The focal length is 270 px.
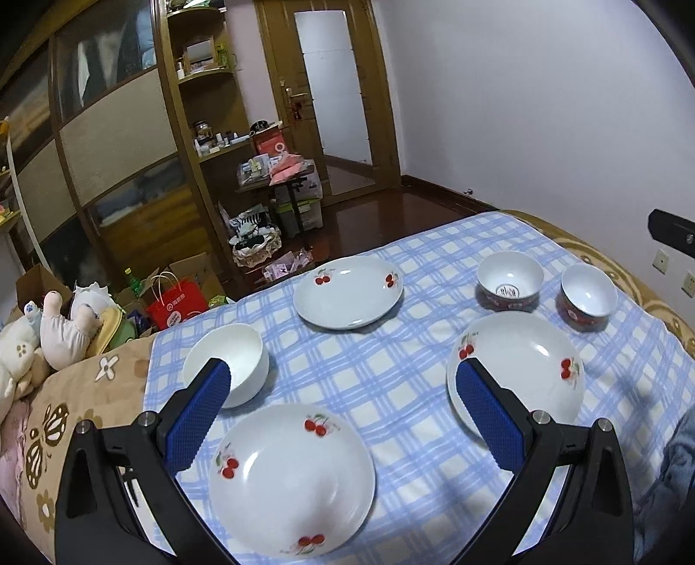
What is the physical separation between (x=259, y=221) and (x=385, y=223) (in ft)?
2.637

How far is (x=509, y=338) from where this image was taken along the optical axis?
1.017 ft

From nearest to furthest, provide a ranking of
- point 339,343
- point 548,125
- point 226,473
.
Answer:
point 226,473
point 339,343
point 548,125

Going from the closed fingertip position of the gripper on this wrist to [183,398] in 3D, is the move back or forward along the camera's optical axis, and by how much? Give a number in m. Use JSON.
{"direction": "back", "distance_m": 0.058}

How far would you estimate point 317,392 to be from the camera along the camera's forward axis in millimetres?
322

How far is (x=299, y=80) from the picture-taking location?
1484 millimetres

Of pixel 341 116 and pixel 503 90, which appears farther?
pixel 341 116

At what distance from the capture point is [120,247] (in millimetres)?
1098

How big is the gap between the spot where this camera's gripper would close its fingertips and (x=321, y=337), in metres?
0.264

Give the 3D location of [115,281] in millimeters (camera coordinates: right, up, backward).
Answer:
(-1331, 10, -1140)

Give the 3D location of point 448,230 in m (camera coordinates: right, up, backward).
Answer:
(0.232, 0.118, -0.561)

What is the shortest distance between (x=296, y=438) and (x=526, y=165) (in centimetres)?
154.4

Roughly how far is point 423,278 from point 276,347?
0.903ft

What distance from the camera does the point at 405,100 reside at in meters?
1.724

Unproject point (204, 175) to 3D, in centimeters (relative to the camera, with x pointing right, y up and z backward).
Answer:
(-75.1, 57.9, -121.8)

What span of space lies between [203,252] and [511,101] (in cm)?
177.3

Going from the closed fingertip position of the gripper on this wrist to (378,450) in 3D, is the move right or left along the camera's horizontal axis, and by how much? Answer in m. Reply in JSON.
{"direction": "right", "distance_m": 0.038}

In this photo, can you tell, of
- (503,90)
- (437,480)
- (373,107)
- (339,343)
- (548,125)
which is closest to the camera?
(437,480)

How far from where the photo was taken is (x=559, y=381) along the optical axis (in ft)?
0.782

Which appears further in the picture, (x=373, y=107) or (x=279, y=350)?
(x=373, y=107)

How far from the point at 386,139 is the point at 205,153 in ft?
4.821

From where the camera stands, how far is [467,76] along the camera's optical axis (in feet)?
3.617

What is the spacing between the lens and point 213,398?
86mm

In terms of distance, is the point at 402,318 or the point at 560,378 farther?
the point at 402,318

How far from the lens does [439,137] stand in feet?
5.313

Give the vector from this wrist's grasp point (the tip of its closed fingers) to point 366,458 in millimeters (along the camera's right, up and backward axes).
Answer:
(23, -141, -97)

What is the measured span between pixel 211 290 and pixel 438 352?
111.1 cm
